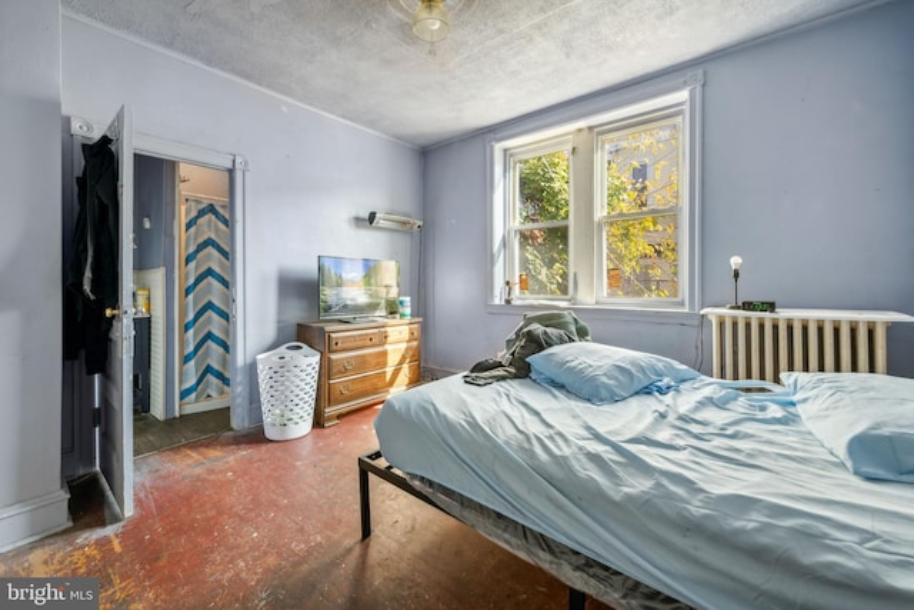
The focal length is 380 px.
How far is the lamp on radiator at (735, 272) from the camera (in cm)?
250.8
